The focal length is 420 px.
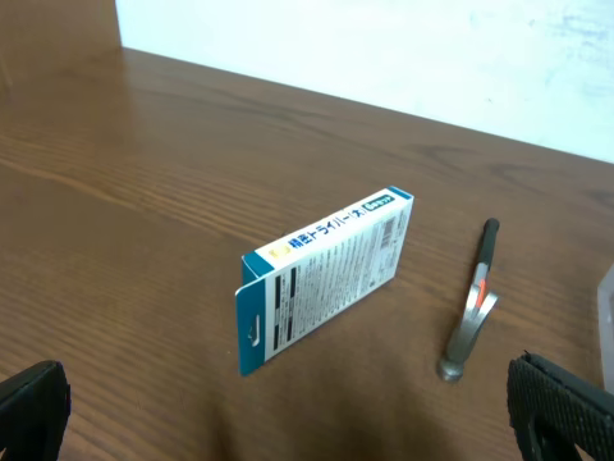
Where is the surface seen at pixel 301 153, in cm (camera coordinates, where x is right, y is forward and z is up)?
(-0.7, 48.1, 8.9)

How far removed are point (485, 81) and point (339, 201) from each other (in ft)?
0.942

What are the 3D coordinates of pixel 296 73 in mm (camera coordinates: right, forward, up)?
(-16, 623, 235)

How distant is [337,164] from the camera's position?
46.9 cm

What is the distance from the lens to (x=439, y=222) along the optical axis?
407 mm

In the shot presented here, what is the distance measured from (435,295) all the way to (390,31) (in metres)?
0.377

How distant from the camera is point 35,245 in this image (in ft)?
1.070

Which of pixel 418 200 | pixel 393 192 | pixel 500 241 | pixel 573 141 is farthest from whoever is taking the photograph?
pixel 573 141

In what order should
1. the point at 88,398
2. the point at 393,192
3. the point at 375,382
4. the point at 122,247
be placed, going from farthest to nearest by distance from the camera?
1. the point at 122,247
2. the point at 393,192
3. the point at 375,382
4. the point at 88,398

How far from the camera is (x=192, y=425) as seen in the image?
0.233 meters

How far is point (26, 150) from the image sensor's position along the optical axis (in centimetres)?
42.9

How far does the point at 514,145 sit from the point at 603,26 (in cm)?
15.7

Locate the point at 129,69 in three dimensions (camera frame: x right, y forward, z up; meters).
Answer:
(-0.268, 0.622, 0.243)

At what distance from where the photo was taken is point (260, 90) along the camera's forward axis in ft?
2.008

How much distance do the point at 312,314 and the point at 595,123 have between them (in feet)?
1.555

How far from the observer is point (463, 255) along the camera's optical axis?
0.372m

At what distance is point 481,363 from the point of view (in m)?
0.286

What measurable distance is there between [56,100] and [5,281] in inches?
12.61

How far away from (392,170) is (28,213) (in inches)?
14.22

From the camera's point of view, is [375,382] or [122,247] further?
[122,247]

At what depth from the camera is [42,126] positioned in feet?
1.538

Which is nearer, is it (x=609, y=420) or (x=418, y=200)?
(x=609, y=420)

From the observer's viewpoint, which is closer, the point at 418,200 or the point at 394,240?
the point at 394,240
